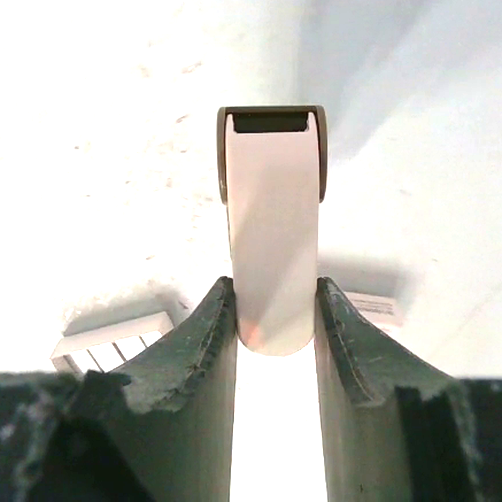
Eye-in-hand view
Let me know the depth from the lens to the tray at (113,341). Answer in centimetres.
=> 21.6 centimetres
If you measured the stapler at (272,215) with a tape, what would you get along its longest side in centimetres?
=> 6.8 centimetres
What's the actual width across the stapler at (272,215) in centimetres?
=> 2.3 centimetres
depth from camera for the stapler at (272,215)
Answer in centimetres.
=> 12.5 centimetres
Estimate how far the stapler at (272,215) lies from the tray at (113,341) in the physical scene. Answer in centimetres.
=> 12.7 centimetres
